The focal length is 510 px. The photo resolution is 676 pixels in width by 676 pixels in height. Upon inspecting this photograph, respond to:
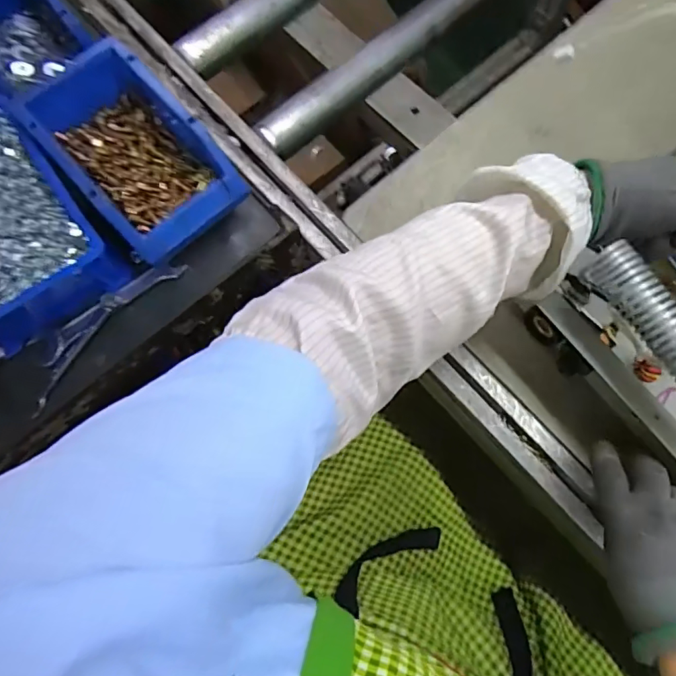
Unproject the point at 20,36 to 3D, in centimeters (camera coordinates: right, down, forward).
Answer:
(-31.9, -30.6, 55.3)

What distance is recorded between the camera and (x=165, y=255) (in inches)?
18.66

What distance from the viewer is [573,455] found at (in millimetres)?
429

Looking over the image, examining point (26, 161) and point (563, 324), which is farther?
point (26, 161)

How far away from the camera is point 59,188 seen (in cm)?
45.4

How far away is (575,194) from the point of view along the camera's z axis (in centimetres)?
31.2

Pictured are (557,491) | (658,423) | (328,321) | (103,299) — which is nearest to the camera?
(328,321)

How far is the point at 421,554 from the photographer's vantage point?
0.55m

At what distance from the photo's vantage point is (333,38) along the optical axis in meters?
0.86

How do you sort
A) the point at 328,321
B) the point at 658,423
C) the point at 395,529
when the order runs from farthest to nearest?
the point at 395,529 > the point at 658,423 > the point at 328,321

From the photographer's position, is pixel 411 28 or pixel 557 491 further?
pixel 411 28

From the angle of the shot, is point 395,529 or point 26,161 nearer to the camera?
point 26,161

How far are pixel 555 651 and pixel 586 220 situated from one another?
42.9 cm

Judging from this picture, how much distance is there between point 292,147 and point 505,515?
0.49 m

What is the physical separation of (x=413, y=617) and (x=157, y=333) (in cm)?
33.7

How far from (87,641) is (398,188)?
1.506 feet

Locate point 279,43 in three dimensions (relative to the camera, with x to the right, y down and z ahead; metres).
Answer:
(-0.115, -0.598, 1.062)

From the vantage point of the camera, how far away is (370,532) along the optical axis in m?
0.53

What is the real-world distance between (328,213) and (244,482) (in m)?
0.35

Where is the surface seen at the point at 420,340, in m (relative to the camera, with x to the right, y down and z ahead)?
(0.052, 0.002, 0.317)

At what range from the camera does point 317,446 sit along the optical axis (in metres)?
0.25

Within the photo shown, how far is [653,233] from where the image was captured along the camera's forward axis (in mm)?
355

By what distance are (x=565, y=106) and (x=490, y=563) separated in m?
0.50
